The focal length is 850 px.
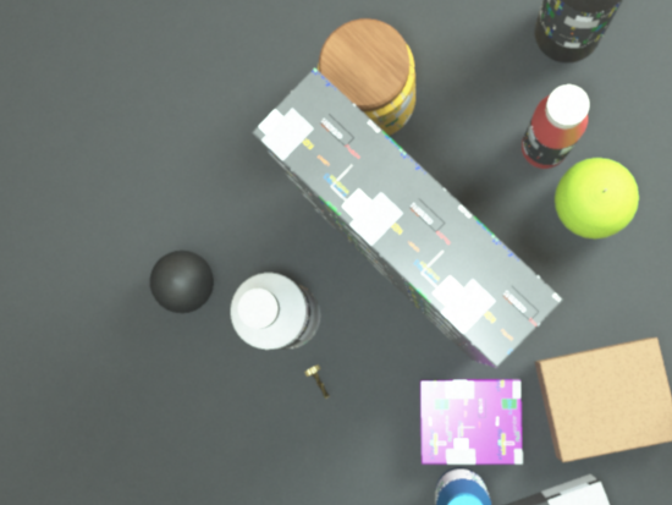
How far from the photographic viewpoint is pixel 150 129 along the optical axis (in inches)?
32.03

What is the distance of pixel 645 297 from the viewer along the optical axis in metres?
0.75

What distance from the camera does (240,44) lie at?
81.3 cm

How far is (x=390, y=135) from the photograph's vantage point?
0.78 meters

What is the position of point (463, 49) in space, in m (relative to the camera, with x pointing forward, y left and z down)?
(0.789, -0.117, -0.186)

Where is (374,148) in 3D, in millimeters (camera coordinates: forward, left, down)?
(500, -22, -61)

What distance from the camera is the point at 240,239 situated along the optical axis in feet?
2.60

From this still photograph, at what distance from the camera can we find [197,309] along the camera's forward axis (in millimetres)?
789

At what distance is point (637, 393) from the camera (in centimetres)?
70.2

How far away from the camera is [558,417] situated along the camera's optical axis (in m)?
0.71

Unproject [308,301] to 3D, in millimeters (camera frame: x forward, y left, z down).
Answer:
(709, 23, 41)

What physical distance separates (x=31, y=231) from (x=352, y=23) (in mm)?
365

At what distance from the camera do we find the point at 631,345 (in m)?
0.71

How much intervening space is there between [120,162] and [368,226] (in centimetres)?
39.5

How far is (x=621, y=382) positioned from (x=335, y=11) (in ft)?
1.39
